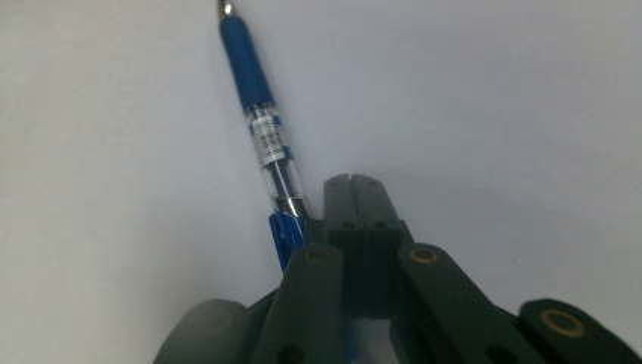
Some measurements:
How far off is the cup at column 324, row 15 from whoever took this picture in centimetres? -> I'd need a view that shows the cup, and this one doesn't.
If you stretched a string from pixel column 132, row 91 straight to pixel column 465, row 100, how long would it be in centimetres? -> 12.9 centimeters
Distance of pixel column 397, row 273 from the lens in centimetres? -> 7.1 centimeters
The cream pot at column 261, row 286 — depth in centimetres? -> This photo doesn't show any cream pot.
